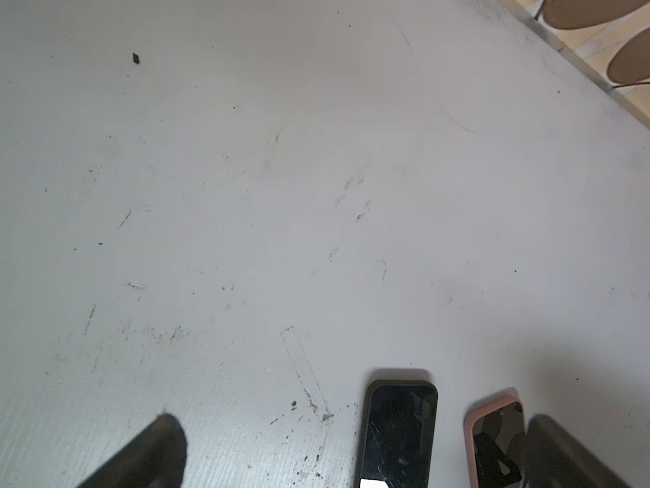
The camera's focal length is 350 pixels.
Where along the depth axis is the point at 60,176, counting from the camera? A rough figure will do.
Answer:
25 centimetres
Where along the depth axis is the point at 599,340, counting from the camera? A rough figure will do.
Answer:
42 centimetres
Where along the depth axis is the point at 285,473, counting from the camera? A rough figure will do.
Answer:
30 centimetres
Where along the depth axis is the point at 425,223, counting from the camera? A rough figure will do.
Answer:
34 centimetres
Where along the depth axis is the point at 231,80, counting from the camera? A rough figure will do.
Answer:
29 centimetres
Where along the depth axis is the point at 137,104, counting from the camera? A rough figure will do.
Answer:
27 centimetres
